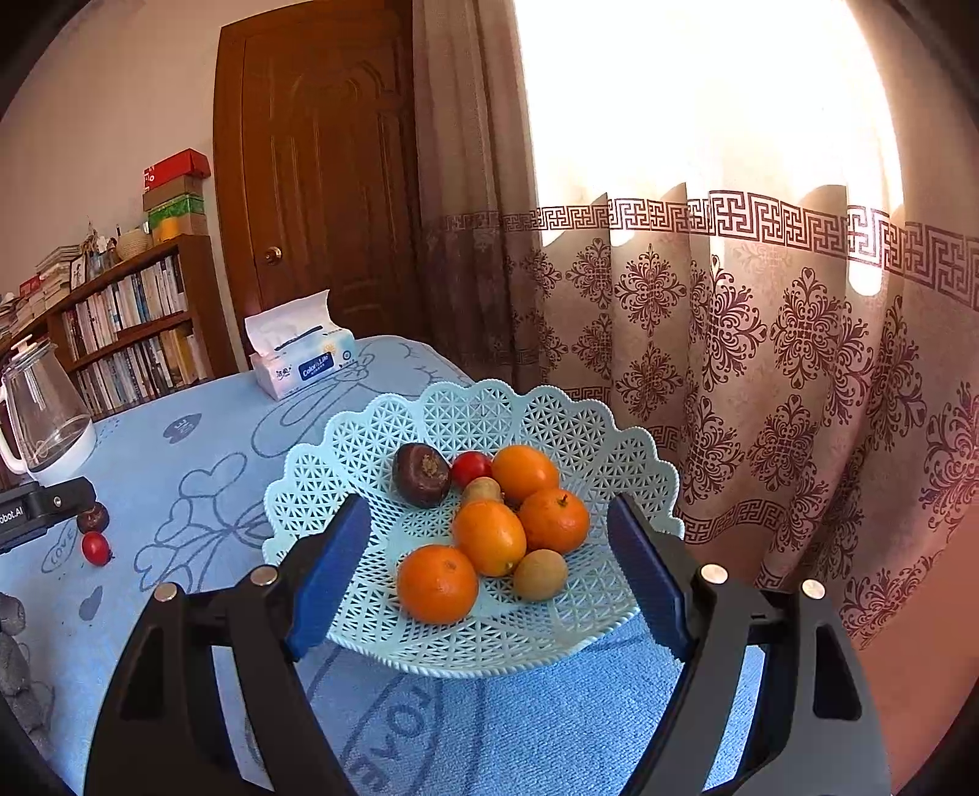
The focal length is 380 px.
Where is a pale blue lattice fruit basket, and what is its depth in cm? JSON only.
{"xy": [505, 637], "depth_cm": 14.4}
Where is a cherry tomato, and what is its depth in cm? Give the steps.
Pixel: (470, 465)
Edge pixels: (451, 476), (490, 458)
Size in the image = √((490 − 451)² + (476 − 458)²) = 43 px
Real size ≈ 2.8 cm
Depth = focal length × real size ÷ size in the image = 380 × 2.8 ÷ 43 = 24.7 cm
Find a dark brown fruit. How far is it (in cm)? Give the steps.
Pixel: (420, 471)
Edge pixels: (421, 443), (421, 507)
Size in the image = 507 − 443 = 64 px
Real size ≈ 4.1 cm
Depth = focal length × real size ÷ size in the image = 380 × 4.1 ÷ 64 = 24.3 cm
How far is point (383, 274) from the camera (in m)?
1.342
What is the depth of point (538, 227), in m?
0.715
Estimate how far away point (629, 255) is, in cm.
50.5
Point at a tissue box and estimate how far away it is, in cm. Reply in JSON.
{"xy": [317, 355], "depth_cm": 43.4}
